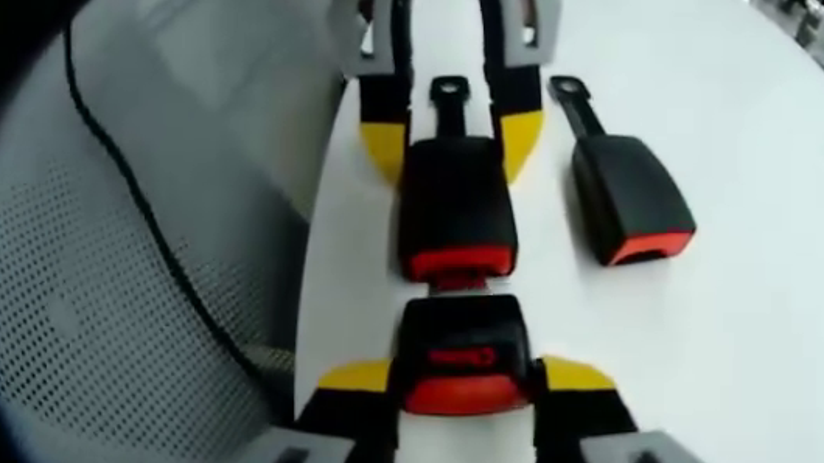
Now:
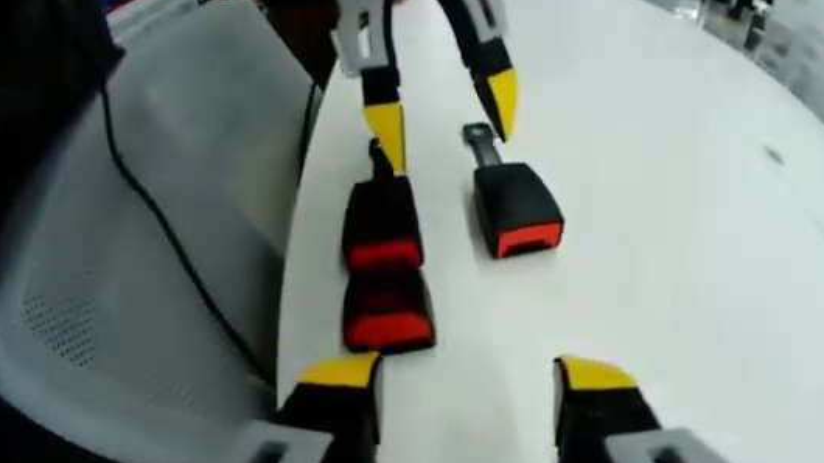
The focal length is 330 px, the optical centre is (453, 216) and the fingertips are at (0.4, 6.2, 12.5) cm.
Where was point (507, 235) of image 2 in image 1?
[634, 240]
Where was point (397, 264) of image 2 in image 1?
[477, 268]
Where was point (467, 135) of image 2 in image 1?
[555, 90]
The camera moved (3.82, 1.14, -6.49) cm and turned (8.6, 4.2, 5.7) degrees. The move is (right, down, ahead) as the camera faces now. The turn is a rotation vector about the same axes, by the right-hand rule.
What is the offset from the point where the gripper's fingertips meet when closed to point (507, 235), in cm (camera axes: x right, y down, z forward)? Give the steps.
Same point in image 1: (634, 240)
Lens distortion: too large to triangulate
Estimated depth ~ 20.0 cm
Right of the camera = (x - centre x) * depth / focal length = (507 - 453) * 20.0 / 330 = 3.3 cm
Down from the camera = (y - centre y) * depth / focal length = (235 - 216) * 20.0 / 330 = 1.2 cm
Offset = (right, down, depth) - fingertips = (3.3, 1.2, 20.0) - (0.4, 6.2, 12.5) = (2.9, -5.0, 7.5) cm
Would the fingertips close on that exact spot? no
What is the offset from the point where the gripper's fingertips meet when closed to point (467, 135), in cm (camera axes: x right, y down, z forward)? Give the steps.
Same point in image 1: (555, 90)
Lens distortion: too large to triangulate
Estimated depth ~ 30.1 cm
Right of the camera = (x - centre x) * depth / focal length = (467 - 453) * 30.1 / 330 = 1.3 cm
Down from the camera = (y - centre y) * depth / focal length = (135 - 216) * 30.1 / 330 = -7.4 cm
Offset = (right, down, depth) - fingertips = (1.3, -7.4, 30.1) - (0.4, 6.2, 12.5) = (0.9, -13.6, 17.6) cm
Would the fingertips close on that exact spot? no
